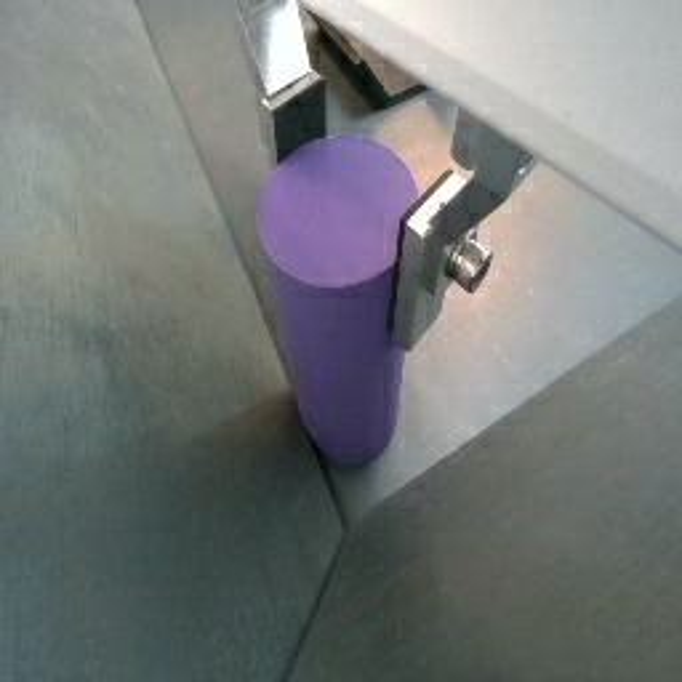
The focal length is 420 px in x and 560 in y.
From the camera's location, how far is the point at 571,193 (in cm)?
27.3

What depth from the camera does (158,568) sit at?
116 millimetres

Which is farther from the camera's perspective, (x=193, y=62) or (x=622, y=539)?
(x=193, y=62)

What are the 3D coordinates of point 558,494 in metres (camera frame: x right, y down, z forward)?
(0.074, 0.038, 0.136)

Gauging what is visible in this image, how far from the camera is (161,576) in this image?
0.115 m

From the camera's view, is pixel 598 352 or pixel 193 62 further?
pixel 193 62

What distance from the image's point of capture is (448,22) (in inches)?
2.85

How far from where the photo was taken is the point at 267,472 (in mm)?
163

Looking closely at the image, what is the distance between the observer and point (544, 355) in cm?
21.8

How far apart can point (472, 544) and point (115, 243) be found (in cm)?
16.9

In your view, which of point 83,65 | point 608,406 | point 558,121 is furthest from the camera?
point 83,65

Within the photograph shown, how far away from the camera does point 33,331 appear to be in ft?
0.432

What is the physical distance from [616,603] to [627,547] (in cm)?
1.6

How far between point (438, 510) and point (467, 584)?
3.9 cm

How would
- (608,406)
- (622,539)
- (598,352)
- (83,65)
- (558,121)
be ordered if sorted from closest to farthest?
(558,121) → (622,539) → (608,406) → (598,352) → (83,65)

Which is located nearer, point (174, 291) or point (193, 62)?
point (174, 291)

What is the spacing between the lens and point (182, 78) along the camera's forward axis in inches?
14.18

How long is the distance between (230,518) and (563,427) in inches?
5.20

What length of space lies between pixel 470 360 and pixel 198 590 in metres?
0.156

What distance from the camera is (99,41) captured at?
0.976 feet

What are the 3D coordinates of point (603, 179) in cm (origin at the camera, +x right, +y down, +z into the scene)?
(4.1, -1.8, 6.3)

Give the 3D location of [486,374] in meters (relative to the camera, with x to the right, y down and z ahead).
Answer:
(0.079, 0.013, 0.214)

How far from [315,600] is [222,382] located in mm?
75
